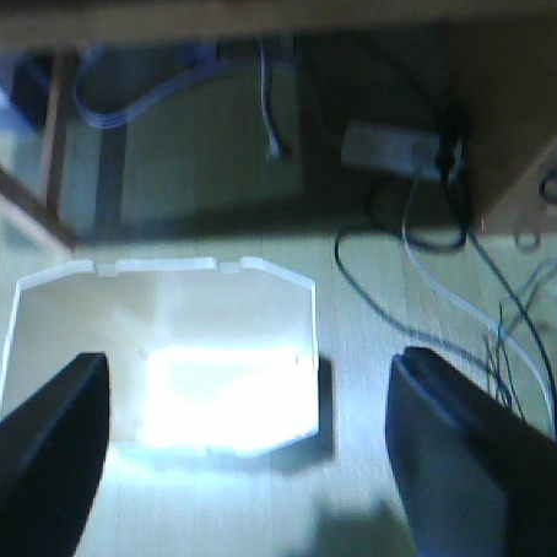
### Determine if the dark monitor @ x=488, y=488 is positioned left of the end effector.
no

